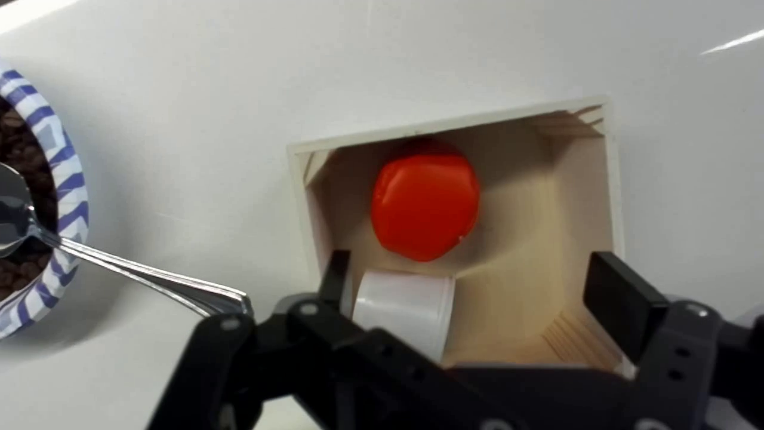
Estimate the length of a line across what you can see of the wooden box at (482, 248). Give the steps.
Real size ≈ 13.1 cm
Opposite edges: (311, 272), (621, 230)
Apparent size = √((621 - 311)² + (272 - 230)²) = 313 px
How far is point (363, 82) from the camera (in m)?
0.23
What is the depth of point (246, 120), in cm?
23.4
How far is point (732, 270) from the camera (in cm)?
24.8
